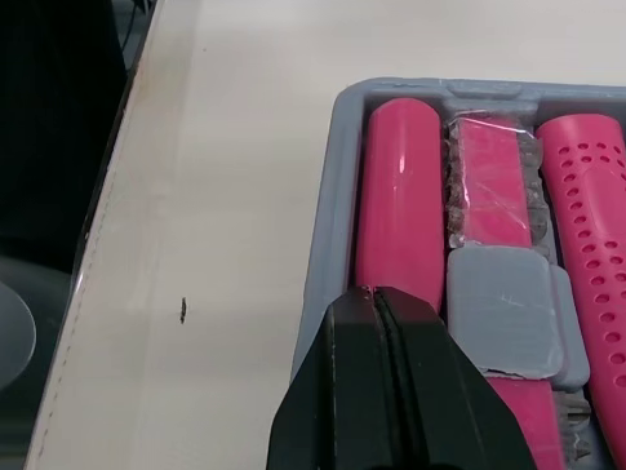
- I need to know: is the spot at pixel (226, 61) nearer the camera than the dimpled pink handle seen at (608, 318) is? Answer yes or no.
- No
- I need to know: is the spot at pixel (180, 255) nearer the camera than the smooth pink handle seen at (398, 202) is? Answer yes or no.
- No
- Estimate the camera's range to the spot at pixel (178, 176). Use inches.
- 6.4in
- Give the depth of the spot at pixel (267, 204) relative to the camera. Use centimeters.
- 15.1cm
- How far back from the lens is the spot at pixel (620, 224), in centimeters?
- 11.2cm
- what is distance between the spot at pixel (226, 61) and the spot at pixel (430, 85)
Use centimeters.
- 8.9cm
